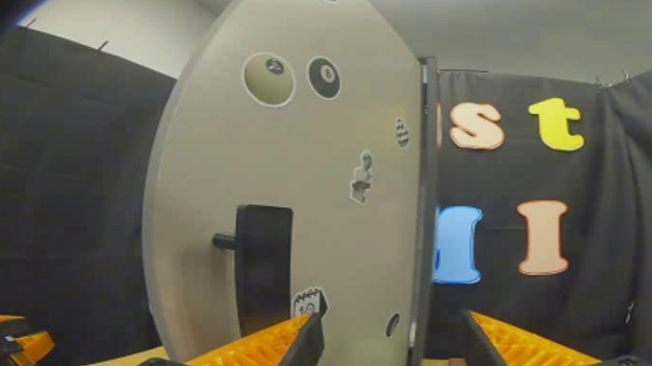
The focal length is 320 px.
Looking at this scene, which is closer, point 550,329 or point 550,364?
point 550,364

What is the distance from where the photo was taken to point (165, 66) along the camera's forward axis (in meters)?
2.318

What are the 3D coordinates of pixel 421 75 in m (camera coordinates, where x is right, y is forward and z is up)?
(0.147, 0.456, 0.203)

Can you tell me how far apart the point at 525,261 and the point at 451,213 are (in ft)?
0.990

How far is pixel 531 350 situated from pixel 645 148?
1045 mm

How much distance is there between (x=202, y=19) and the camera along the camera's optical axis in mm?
2162

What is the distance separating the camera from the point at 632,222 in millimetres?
587

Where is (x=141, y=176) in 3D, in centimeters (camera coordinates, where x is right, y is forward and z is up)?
(-79.1, 113.6, 4.9)

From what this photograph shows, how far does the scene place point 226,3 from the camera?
2040 millimetres

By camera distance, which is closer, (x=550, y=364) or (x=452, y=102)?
(x=550, y=364)

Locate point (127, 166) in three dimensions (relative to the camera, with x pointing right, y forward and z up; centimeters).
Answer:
(-90.7, 117.4, 10.7)

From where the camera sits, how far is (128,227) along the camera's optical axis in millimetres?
1042

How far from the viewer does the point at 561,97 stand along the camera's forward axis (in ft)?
2.751

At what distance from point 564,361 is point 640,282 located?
3.144 feet

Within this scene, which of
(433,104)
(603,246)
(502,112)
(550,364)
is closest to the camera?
(550,364)

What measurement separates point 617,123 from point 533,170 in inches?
16.64

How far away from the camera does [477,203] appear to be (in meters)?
0.852

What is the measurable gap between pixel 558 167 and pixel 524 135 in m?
0.167

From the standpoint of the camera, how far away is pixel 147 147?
3.940ft

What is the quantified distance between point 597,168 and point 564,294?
50.2cm

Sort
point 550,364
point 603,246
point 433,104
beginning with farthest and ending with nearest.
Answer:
point 603,246 > point 433,104 > point 550,364

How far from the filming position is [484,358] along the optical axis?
0.307 ft

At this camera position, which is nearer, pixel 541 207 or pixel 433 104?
pixel 433 104
